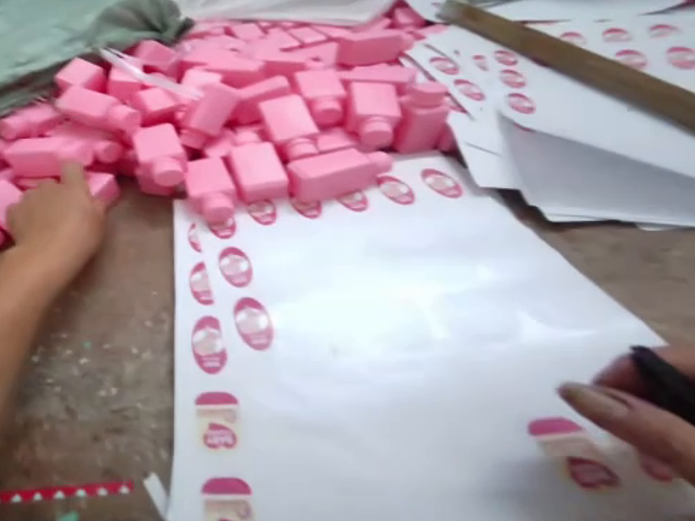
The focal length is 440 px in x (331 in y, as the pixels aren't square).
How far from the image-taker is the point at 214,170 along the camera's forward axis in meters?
0.39

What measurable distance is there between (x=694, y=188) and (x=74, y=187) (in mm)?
476

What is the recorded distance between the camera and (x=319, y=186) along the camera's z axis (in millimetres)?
393

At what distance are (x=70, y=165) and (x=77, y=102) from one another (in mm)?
88

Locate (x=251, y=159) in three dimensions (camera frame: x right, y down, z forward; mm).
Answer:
(-79, -119, 396)

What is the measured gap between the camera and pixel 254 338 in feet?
1.04

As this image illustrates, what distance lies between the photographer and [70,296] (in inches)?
12.61

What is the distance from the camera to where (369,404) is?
1.005 ft

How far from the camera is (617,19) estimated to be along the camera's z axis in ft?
2.13

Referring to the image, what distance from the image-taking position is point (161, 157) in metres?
0.35

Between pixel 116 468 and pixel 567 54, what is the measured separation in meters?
0.65

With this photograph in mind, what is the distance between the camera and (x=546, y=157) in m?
0.46

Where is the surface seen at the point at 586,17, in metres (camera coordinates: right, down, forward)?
(0.288, -0.408, 0.656)

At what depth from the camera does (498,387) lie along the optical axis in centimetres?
32.9

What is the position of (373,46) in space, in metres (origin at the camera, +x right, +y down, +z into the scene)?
(0.038, -0.330, 0.527)
